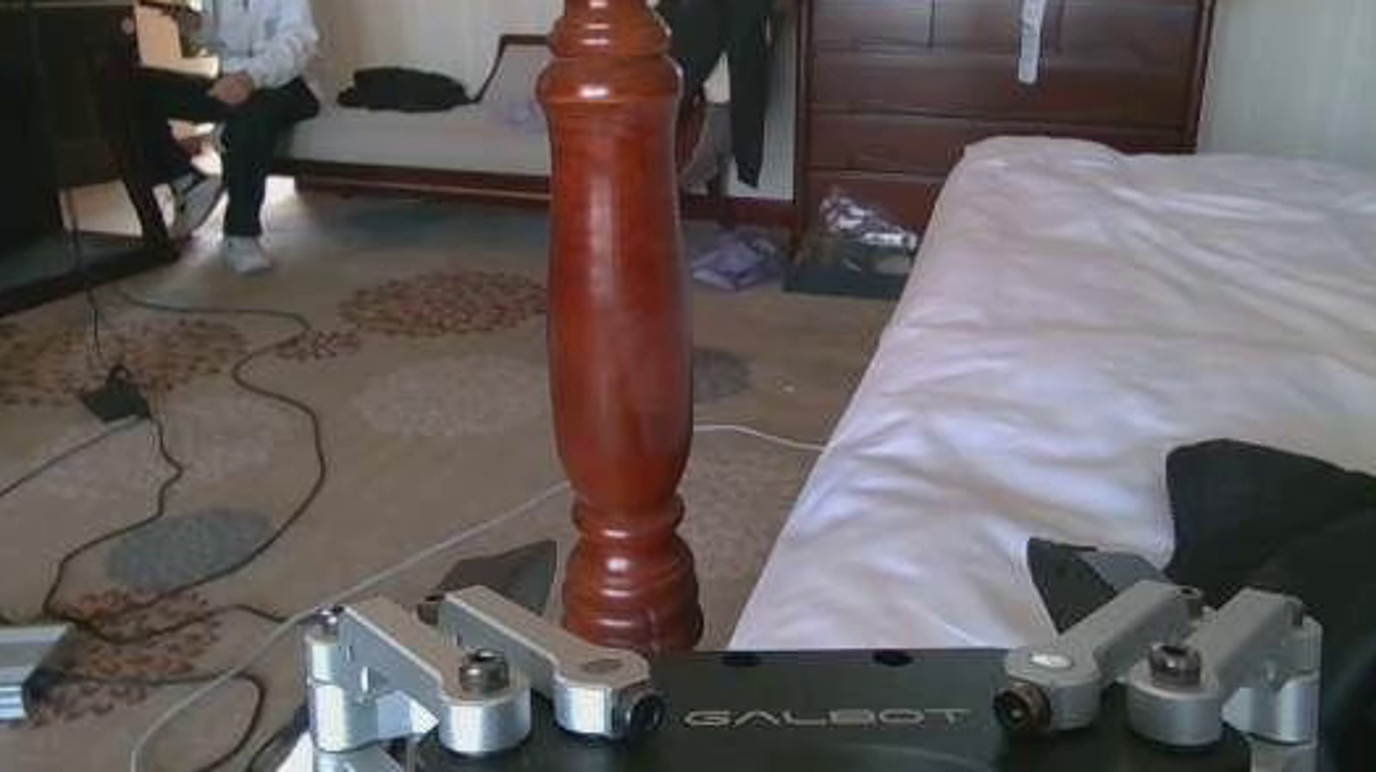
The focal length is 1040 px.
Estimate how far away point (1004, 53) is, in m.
2.962
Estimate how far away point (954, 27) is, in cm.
297.6
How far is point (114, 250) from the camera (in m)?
2.999
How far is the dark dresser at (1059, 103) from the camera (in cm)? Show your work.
True span ≈ 114.6 cm
Opposite edges: (799, 103), (1201, 103)
Span in pixels = 1201 - 799 = 402 px
Depth = focal length · true span / span in pixels = 1040 · 114.6 / 402 = 296.5 cm
